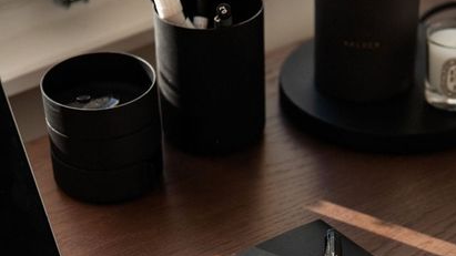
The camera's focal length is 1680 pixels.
### how wide would u say the cylindrical black container lid is
Use inches.
Looks like 3.0 in.

### How far is the cylindrical black container lid from where the picture was taken (inches)?
The camera is 46.2 in from the cylindrical black container lid.

### How far is the black pen holder cup at (212, 73) located from the cylindrical black container lid at (100, 84) (inches)?
Roughly 3.2 in in a straight line.

